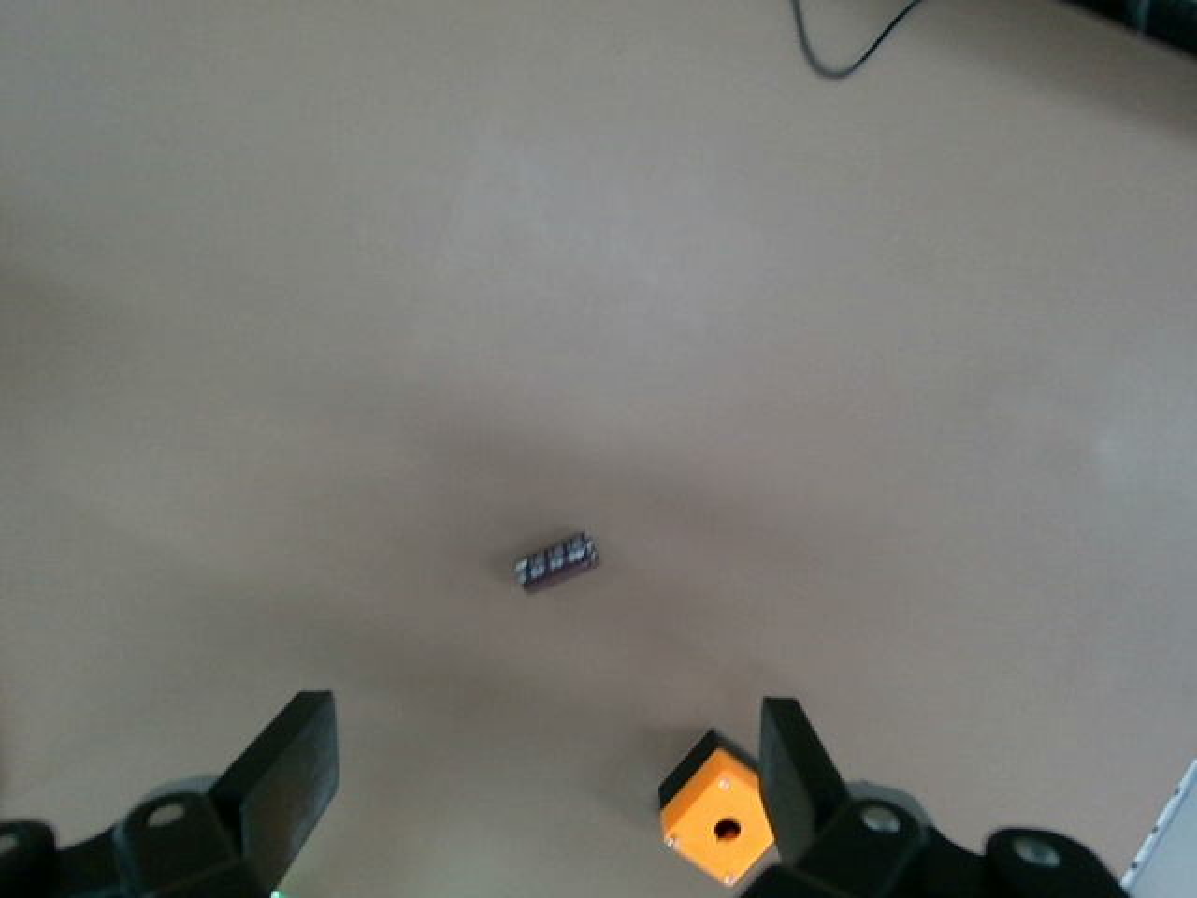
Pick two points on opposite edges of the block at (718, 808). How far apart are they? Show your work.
Actual span ≈ 9.5 cm
Endpoints: (672, 770), (765, 848)
Span in pixels = sqrt((765 - 672)^2 + (848 - 770)^2) = 121 px
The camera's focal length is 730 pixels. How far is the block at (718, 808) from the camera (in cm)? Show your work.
Depth = focal length * actual span / span in pixels = 730 * 9.5 / 121 = 57.3 cm
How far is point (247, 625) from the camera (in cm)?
60.6
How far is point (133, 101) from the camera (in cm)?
53.4
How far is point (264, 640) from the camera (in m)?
0.608
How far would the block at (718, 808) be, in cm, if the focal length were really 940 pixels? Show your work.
Depth = focal length * actual span / span in pixels = 940 * 9.5 / 121 = 73.8 cm
